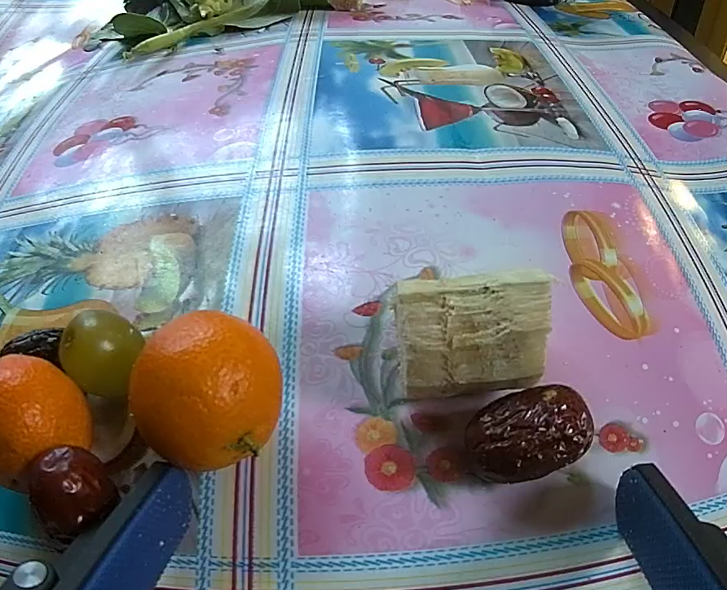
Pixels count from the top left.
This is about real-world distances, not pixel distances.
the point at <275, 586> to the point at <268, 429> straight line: 3.6 centimeters
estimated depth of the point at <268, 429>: 10.5 centimeters
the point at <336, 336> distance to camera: 13.9 centimeters
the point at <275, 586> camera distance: 9.7 centimeters
